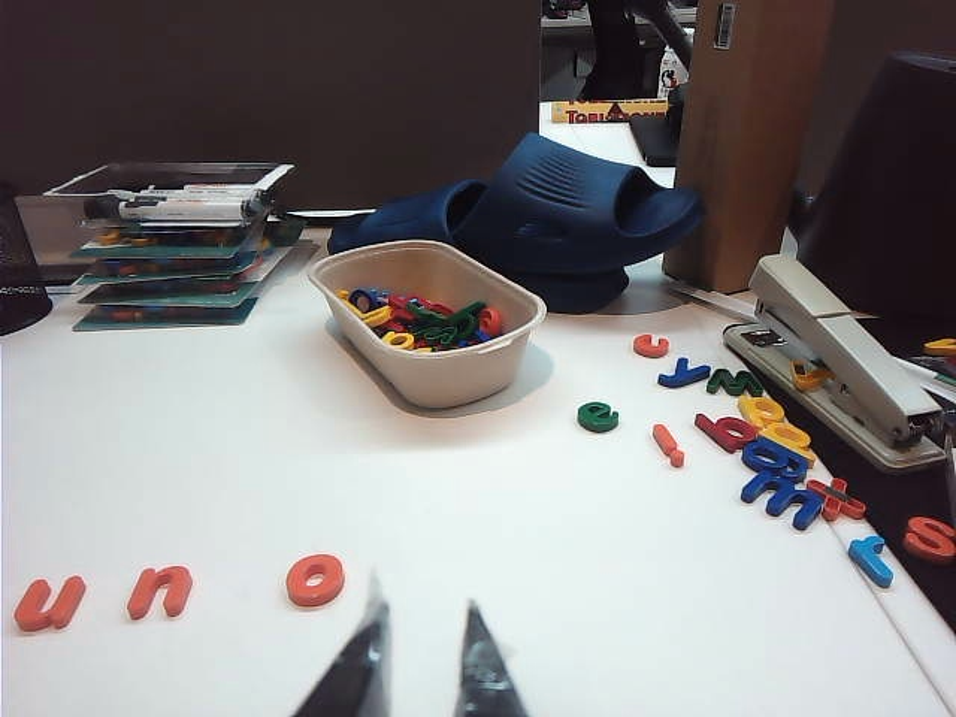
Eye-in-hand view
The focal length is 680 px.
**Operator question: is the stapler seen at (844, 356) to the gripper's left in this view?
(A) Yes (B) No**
(B) No

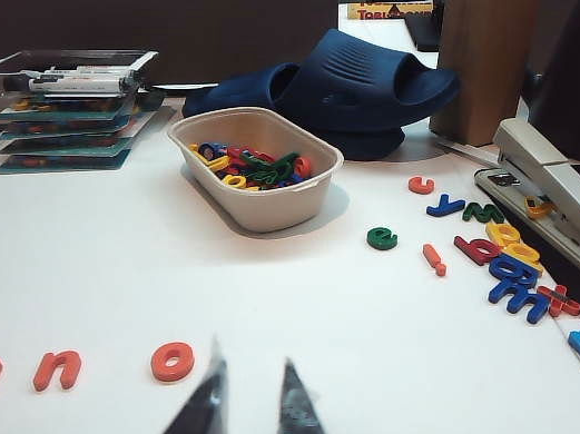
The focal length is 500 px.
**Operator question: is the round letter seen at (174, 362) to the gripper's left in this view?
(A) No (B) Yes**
(B) Yes

